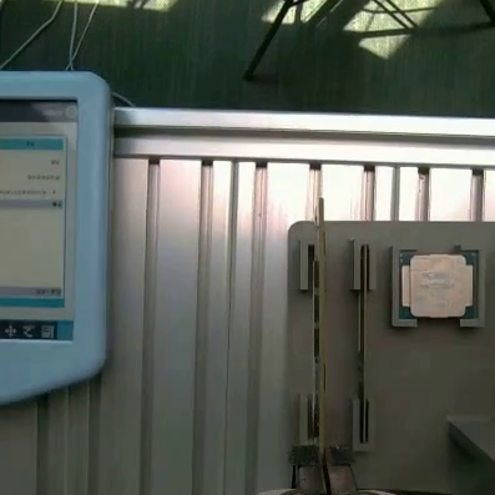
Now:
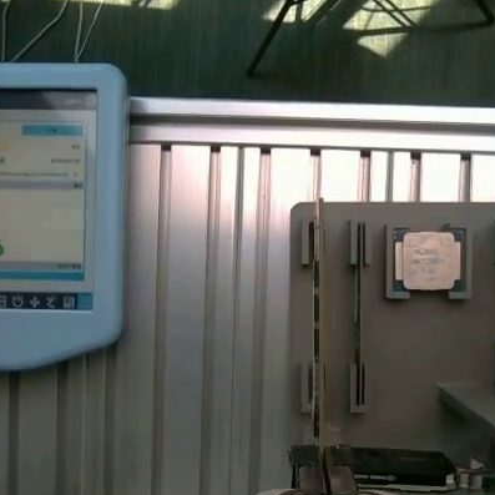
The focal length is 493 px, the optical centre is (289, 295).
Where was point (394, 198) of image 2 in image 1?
[400, 217]
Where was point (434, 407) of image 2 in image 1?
[443, 444]
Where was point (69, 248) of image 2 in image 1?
[48, 272]
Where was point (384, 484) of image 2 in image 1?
out of view
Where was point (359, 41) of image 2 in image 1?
[360, 44]
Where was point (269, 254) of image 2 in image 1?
[265, 279]
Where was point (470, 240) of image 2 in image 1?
[483, 263]
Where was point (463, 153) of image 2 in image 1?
[474, 168]
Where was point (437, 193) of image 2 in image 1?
[446, 212]
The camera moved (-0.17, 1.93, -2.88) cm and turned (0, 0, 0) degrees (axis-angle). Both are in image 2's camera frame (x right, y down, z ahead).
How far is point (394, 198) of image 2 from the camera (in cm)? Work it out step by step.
Match in image 1: (400, 217)
Lens distortion: small
Corrected for the turn = (400, 217) rotated by (0, 0, 0) degrees = (400, 217)
Parallax in y = 217 - 198 = 19 px
Pixels from centre = 217 - 295 = -78 px
Depth = (focal length * move down - pixels from centre * move ahead) / parallax = (493 * 1.93 - (-78) * (-2.88)) / 19 = (951.49 - 224.64) / 19 = 726.85 / 19 = 38.3 cm
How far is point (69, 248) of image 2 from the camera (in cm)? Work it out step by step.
Match in image 1: (48, 272)
Lens distortion: small
Corrected for the turn = (48, 272) rotated by (0, 0, 0) degrees = (48, 272)
Parallax in y = 272 - 248 = 24 px
Pixels from centre = 272 - 295 = -23 px
Depth = (focal length * move down - pixels from centre * move ahead) / parallax = (493 * 1.93 - (-23) * (-2.88)) / 24 = (951.49 - 66.24) / 24 = 885.25 / 24 = 36.9 cm
